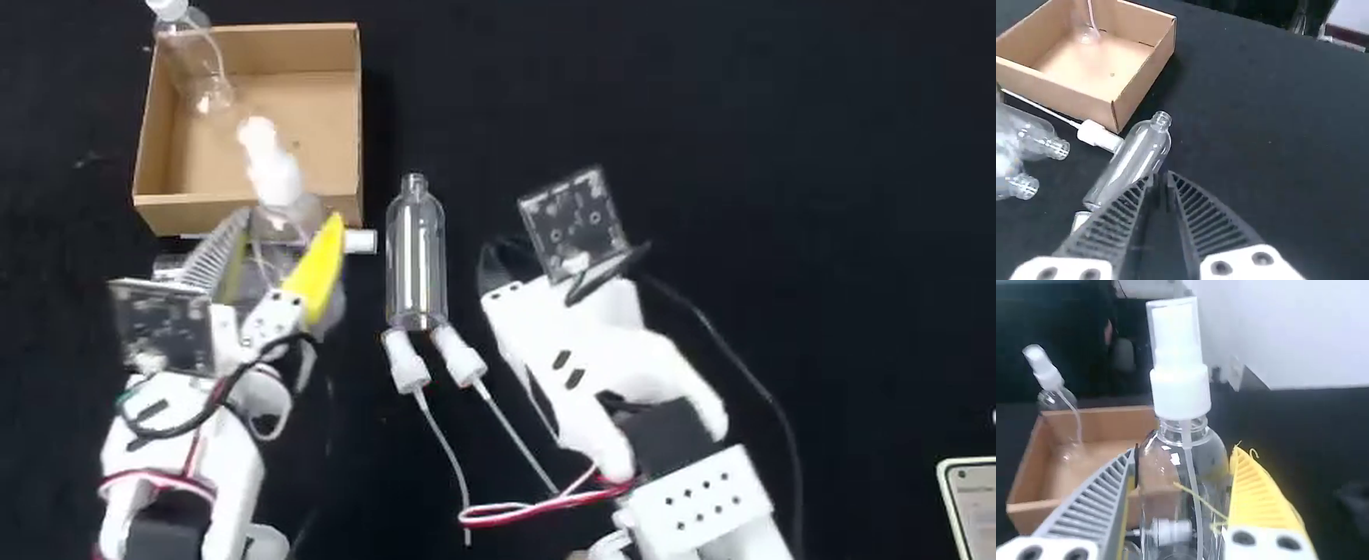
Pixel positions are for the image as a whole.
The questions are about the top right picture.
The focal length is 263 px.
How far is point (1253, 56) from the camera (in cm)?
33.1
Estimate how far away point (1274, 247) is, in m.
0.216
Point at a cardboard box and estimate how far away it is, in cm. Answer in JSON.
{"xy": [1136, 87], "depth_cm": 24.8}
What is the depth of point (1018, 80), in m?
0.245
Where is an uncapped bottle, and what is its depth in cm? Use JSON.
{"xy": [1133, 158], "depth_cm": 21.6}
